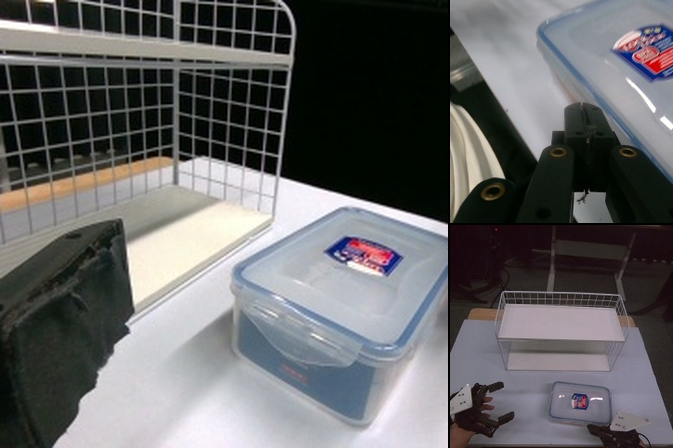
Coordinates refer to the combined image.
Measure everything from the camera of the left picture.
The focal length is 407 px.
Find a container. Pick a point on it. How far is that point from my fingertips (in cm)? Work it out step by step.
Where the fingertips would meet: at (320, 251), depth: about 11.4 cm
Container: at (352, 299), depth: about 25.7 cm
Ahead = object depth - fingertip depth = 25.7 - 11.4 = 14.3 cm
Right of the fingertips: about 3.2 cm
Down from the fingertips: about 4.0 cm
Total distance = sqrt(ahead^2 + right^2 + down^2) = sqrt(14.3^2 + 3.2^2 + 4.0^2) = 15.2 cm
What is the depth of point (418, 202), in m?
1.26
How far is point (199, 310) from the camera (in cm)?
33.5
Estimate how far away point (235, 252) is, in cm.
42.9
